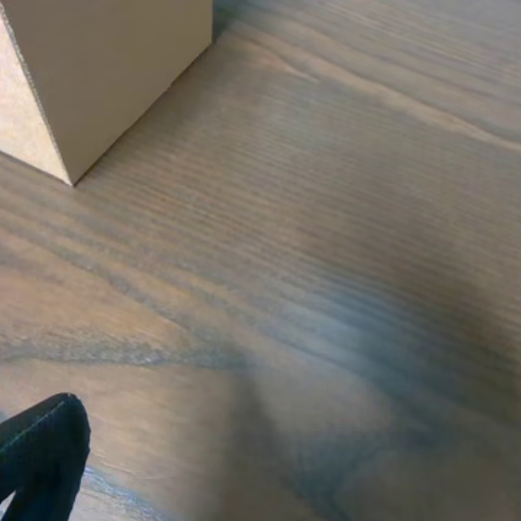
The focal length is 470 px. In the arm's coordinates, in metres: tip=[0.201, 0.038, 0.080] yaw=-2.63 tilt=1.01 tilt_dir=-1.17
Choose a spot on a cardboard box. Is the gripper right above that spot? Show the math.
Cardboard box: pixel (35, 73)
Going straight down, the gripper lands at: (267, 489)
Offset right in the image: about -0.099 m
Offset up in the image: about 0.128 m
Image right, in the arm's axes = (cos(yaw), sin(yaw)) = (cos(-2.63), sin(-2.63)) = (-0.872, -0.490)
Image up, in the arm's axes = (-sin(yaw), cos(yaw)) = (0.490, -0.872)
Move = offset right * image right + offset up * image up = -0.099 * (-0.872, -0.490) + 0.128 * (0.490, -0.872) = (0.149, -0.063) m
New position = tip + move = (0.201, 0.038) + (0.149, -0.063) = (0.350, -0.025) m
Distance to move = sqrt(0.149^2 + (-0.063)^2) = 0.162 m
Lined up (within 0.02 m)? 0.162 >= 0.02, so no
